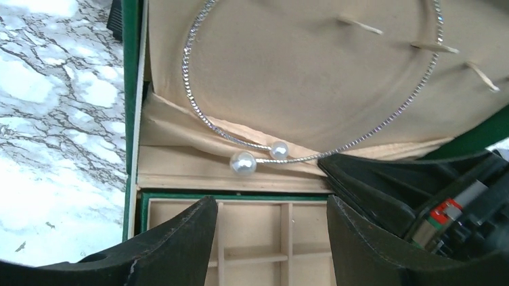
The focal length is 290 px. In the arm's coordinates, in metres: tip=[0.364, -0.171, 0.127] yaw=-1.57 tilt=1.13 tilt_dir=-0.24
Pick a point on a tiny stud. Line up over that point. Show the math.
Tiny stud: at (344, 19)
Where the gripper would land: (232, 209)
Error right in the picture ~ -0.001 m
Error up in the picture ~ 0.060 m
Picture right, in the arm's axes = (cos(yaw), sin(yaw)) = (cos(-1.57), sin(-1.57)) = (0.001, -1.000)
Picture up, in the arm's axes = (-sin(yaw), cos(yaw)) = (1.000, 0.001)
Move = error right * picture right + error up * picture up = -0.001 * (0.001, -1.000) + 0.060 * (1.000, 0.001) = (0.060, 0.001) m
Target = tip + move = (0.364, -0.171) + (0.060, 0.001) = (0.424, -0.170) m
Length of the move = sqrt(0.060**2 + 0.001**2) = 0.060 m
Lined up to begin with (within 0.02 m)? 0.060 >= 0.02, so no
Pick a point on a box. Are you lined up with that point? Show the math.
Box: at (300, 79)
Where the gripper would land: (232, 209)
Error right in the picture ~ 0.001 m
Error up in the picture ~ 0.053 m
Picture right, in the arm's axes = (cos(yaw), sin(yaw)) = (cos(-1.57), sin(-1.57)) = (0.001, -1.000)
Picture up, in the arm's axes = (-sin(yaw), cos(yaw)) = (1.000, 0.001)
Move = error right * picture right + error up * picture up = 0.001 * (0.001, -1.000) + 0.053 * (1.000, 0.001) = (0.053, -0.001) m
Target = tip + move = (0.364, -0.171) + (0.053, -0.001) = (0.417, -0.172) m
Length of the move = sqrt(0.053**2 + (-0.001)**2) = 0.053 m
Lined up (within 0.02 m)? 0.053 >= 0.02, so no
